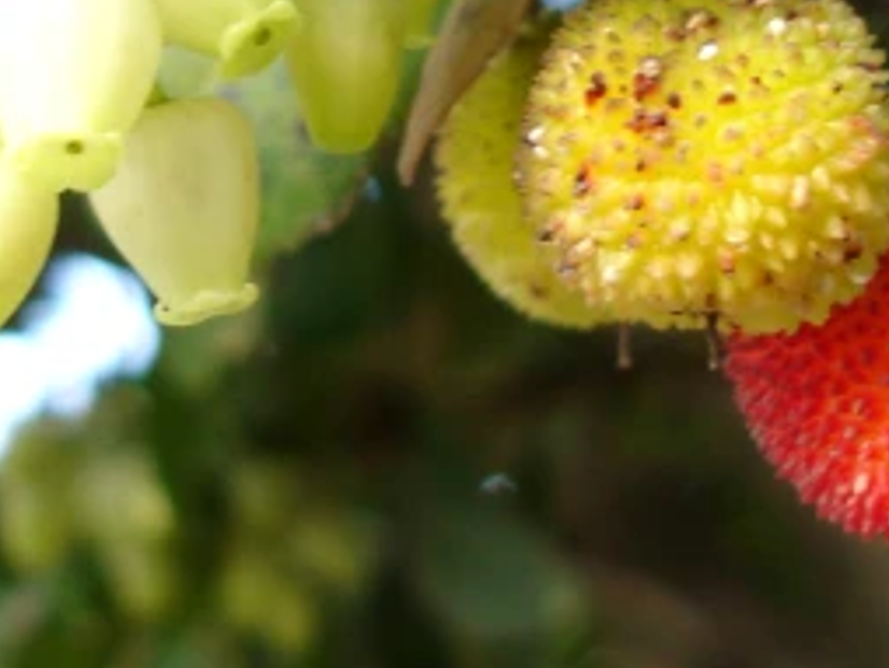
- Give me the depth of the yellow fruit seen at (715,148). Give it in centimetres. Round it. Write numbers in words.
- seventeen centimetres
